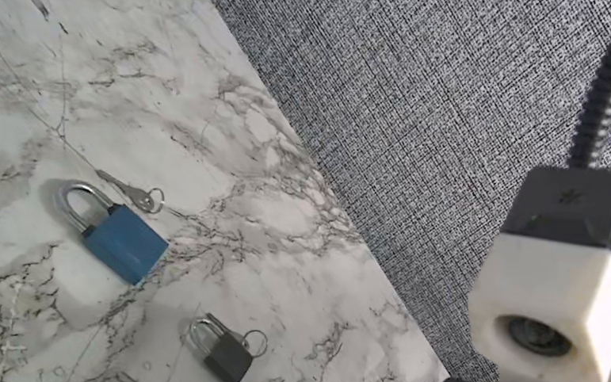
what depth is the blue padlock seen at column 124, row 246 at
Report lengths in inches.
14.7 in
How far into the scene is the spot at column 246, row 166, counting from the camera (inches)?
23.0 in
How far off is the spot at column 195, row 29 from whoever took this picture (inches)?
26.7 in
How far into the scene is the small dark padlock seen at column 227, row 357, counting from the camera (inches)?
15.1 in
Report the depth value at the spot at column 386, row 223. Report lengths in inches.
29.6 in
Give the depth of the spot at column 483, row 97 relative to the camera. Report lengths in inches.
26.9 in
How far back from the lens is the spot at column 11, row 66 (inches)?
16.8 in
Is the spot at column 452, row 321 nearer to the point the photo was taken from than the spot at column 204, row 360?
No
